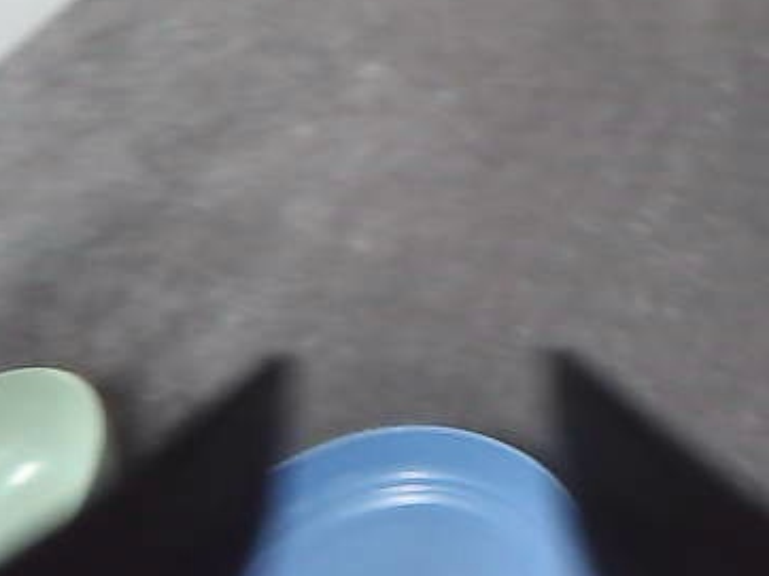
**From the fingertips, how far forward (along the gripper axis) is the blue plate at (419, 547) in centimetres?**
20.4 cm

